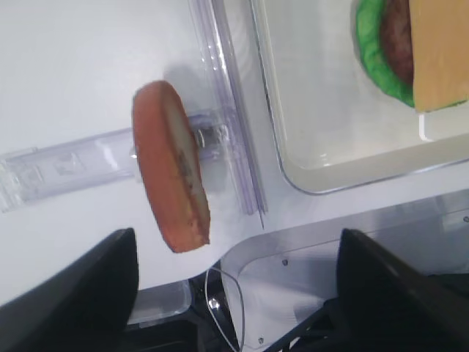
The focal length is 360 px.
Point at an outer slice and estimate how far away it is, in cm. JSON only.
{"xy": [165, 141], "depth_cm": 16.2}
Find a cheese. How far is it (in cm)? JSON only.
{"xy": [440, 22], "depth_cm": 19.2}
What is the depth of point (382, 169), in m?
0.267
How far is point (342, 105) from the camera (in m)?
0.256
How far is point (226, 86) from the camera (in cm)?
24.4
